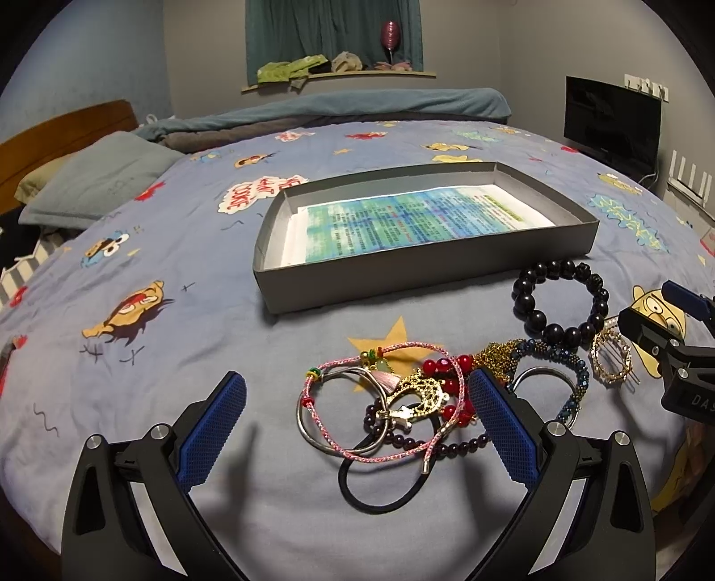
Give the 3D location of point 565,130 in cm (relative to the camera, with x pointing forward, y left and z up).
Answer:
(114.0, -132.7, 106.0)

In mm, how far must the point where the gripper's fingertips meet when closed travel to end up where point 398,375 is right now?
23

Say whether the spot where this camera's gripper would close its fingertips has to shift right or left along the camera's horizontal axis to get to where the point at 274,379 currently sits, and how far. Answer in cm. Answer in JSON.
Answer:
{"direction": "left", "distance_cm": 4.7}

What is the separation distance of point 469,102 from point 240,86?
1794 millimetres

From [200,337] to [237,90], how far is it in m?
2.40

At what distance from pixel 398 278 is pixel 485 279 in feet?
0.22

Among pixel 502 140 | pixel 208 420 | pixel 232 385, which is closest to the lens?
pixel 208 420

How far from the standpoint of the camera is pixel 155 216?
0.40 m

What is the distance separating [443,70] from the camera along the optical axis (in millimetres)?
1709

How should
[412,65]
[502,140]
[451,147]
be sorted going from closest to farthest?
[451,147]
[502,140]
[412,65]

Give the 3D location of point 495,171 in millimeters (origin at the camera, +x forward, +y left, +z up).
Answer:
(320, -190, 172)

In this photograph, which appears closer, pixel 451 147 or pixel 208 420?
pixel 208 420

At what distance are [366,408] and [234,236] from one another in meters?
0.25

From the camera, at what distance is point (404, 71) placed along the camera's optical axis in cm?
175.8

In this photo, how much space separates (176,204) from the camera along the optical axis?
1.384ft

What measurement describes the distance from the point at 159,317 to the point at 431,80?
258.5 centimetres

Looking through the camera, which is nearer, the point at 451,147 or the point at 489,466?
the point at 489,466

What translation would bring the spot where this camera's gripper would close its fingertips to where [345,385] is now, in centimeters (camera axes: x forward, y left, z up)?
(1.2, 0.7, -1.3)

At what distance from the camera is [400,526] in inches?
3.58

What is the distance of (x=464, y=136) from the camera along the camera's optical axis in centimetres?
67.5

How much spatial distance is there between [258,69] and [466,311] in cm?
245.0

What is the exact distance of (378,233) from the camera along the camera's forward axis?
25.5 cm

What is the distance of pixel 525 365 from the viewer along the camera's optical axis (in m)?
0.14

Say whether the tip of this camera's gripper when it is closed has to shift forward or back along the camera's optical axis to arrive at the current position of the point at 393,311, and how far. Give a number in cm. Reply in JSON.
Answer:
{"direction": "forward", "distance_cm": 4.4}

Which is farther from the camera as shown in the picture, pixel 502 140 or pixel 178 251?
pixel 502 140

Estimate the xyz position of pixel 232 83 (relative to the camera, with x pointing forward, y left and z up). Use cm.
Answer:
(156.6, 101.9, 172.7)

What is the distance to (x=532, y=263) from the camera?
0.19 m
